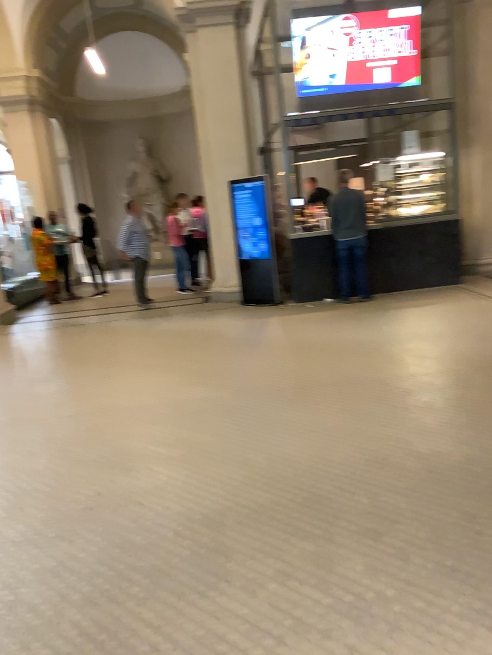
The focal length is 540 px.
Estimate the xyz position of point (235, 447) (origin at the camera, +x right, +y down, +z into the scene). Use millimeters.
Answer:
(-69, 751, 3344)

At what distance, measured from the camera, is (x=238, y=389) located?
14.4 ft

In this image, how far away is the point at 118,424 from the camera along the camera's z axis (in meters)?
3.92

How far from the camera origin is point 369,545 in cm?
230

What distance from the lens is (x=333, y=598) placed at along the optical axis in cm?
203

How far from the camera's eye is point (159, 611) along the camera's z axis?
2.05 metres

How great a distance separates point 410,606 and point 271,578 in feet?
1.74

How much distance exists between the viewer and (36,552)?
2502 mm

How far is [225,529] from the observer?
252 centimetres

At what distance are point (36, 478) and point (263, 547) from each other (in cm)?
160

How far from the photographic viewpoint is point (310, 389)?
4.23 m

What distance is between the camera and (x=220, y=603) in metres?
2.06

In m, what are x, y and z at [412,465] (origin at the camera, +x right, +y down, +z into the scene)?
(0.89, 0.75, 2.92)

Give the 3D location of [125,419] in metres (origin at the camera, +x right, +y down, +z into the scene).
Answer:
(-0.89, 0.69, 4.00)

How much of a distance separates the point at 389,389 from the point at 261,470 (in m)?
1.46

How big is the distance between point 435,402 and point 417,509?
136 centimetres

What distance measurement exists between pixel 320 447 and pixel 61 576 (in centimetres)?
157
